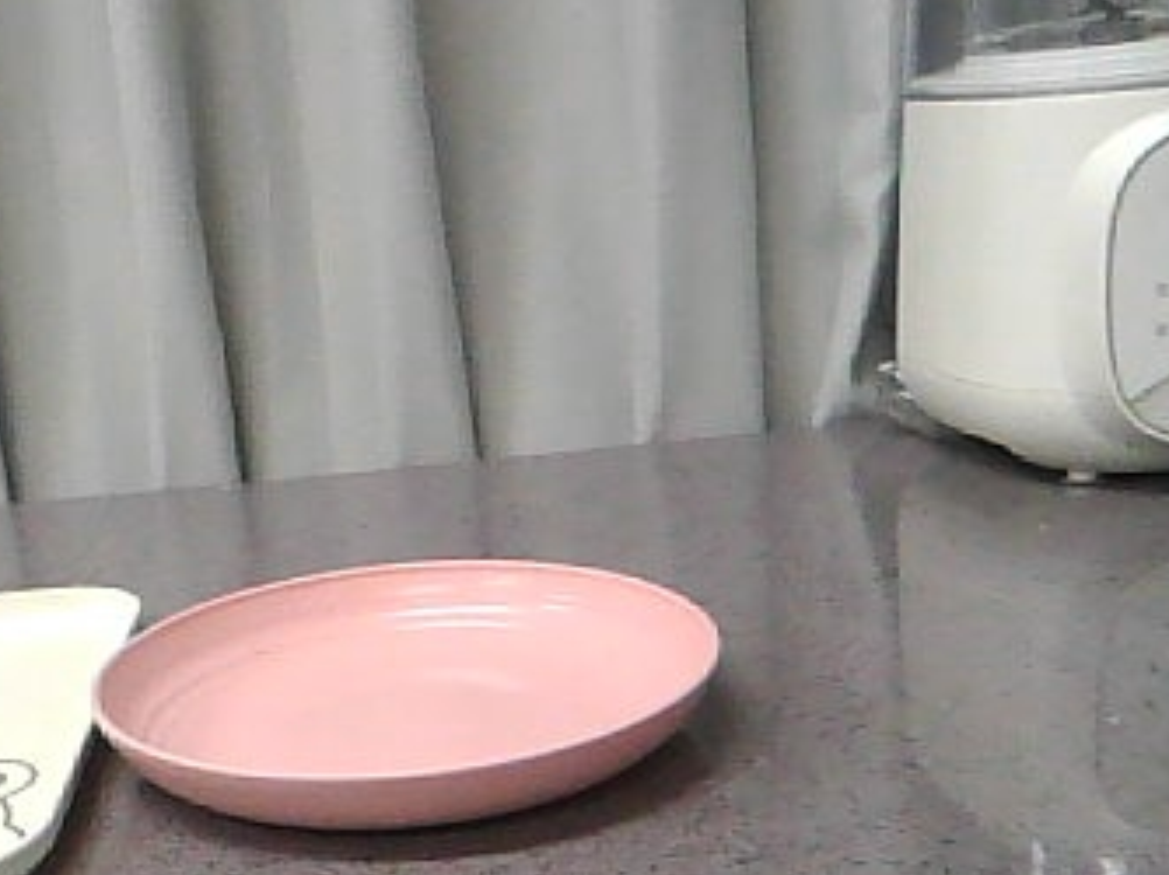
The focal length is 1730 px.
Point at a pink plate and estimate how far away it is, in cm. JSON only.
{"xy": [390, 694], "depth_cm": 57.7}
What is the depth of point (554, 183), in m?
0.915
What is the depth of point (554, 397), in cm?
94.4
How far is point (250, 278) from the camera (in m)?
0.931
